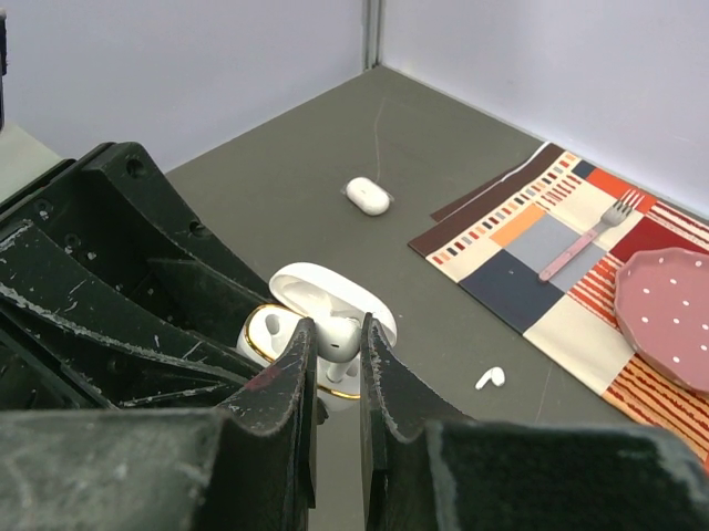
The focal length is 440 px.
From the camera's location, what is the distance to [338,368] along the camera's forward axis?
15.8 cm

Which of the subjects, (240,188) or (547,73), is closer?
(240,188)

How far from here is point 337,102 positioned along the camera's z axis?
761 mm

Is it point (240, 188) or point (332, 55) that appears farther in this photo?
point (332, 55)

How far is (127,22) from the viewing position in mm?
536

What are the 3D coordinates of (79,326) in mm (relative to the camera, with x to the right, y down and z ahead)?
(-86, 18, 134)

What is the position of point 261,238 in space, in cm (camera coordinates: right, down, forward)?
(-11.8, -3.9, 55.4)

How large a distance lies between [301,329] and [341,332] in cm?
2.2

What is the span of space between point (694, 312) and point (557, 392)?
0.197 meters

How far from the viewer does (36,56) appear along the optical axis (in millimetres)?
490

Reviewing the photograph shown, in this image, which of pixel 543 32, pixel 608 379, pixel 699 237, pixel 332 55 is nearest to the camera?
pixel 608 379

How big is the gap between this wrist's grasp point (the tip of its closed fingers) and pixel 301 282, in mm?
24

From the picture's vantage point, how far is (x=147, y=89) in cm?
59.8

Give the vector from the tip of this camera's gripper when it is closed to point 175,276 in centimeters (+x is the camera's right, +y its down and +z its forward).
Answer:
(-7.1, -1.7, 3.1)

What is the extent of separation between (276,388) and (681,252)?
599mm

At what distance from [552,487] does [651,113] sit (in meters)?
0.727

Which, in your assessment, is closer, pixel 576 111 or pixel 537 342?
pixel 537 342

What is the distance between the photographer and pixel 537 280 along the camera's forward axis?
51.7 cm

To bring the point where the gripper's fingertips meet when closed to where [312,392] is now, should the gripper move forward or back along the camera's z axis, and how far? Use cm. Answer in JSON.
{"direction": "back", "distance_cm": 6.3}

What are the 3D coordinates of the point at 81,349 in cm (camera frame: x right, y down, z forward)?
(-9.6, 2.8, 15.1)

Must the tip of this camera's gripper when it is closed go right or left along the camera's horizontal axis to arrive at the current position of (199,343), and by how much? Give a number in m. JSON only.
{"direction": "left", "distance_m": 0.051}

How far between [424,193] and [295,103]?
1.146 ft

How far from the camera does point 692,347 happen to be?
45.0 cm

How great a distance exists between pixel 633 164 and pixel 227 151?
617mm

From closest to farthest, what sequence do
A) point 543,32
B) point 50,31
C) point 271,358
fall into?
point 271,358 < point 50,31 < point 543,32

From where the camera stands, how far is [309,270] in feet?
0.526

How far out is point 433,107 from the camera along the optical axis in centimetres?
75.6
